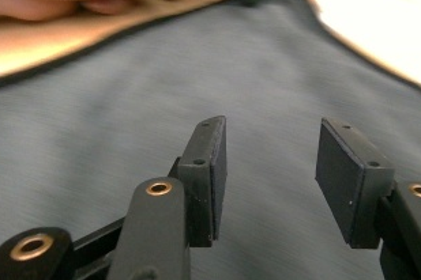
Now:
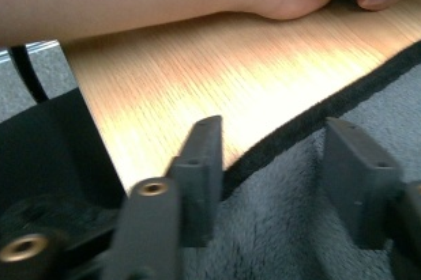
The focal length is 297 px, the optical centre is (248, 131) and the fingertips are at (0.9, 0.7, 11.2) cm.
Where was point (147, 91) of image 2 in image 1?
out of view
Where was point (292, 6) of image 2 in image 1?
[23, 10]
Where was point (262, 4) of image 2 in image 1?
[2, 10]
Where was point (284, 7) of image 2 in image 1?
[17, 11]
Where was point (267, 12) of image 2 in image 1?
[13, 15]
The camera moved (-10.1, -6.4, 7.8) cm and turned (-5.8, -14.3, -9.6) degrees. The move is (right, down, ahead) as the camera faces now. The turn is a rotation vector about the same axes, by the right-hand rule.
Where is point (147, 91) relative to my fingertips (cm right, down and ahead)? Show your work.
In image 1: out of view, so can't triangulate
Depth by eye ≈ 13.1 cm
Right of the camera = (x - centre x) * depth / focal length = (147 - 248) * 13.1 / 297 = -4.5 cm
Down from the camera = (y - centre y) * depth / focal length = (91 - 131) * 13.1 / 297 = -1.8 cm
From the fingertips = (right, down, depth) - fingertips = (-4.5, -1.8, 13.1) - (0.9, 0.7, 11.2) = (-5.4, -2.5, 1.9) cm
Would closing now pinch that exact spot? no
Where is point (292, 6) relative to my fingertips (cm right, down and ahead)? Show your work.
In image 1: (23, 10)
Lens distortion: small
With the camera's turn undone = (23, 10) rotated by (5.8, 14.3, 9.6) degrees = (137, -35)
Parallax in x = 137 - 292 = -155 px
Pixels from centre = 137 - 248 = -111 px
Depth = (focal length * move right - pixels from centre * move ahead) / parallax = (297 * (-10.1) - (-111) * 7.8) / (-155) = (-2999.7 - (-865.8)) / (-155) = -2133.9 / (-155) = 13.8 cm
Right of the camera = (x - centre x) * depth / focal length = (292 - 248) * 13.8 / 297 = 2.0 cm
Down from the camera = (y - centre y) * depth / focal length = (6 - 131) * 13.8 / 297 = -5.8 cm
From the fingertips = (right, down, depth) - fingertips = (2.0, -5.8, 13.8) - (0.9, 0.7, 11.2) = (1.1, -6.5, 2.6) cm
Would closing now pinch that exact spot? no
